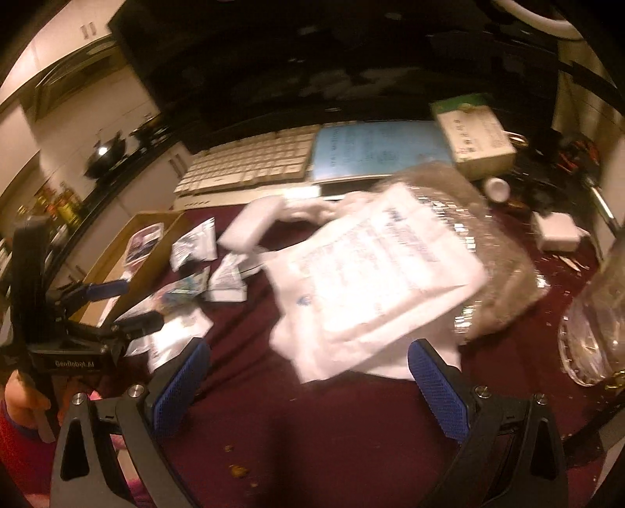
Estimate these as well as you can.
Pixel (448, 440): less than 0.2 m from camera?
Yes
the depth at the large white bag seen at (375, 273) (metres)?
Roughly 0.154 m
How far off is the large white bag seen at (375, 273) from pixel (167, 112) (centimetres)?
Roughly 53.7 cm
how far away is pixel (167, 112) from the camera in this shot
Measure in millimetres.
Roughly 370 mm
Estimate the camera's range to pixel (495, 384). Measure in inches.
Roughly 4.4 in
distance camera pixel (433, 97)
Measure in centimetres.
Roughly 23.4 cm
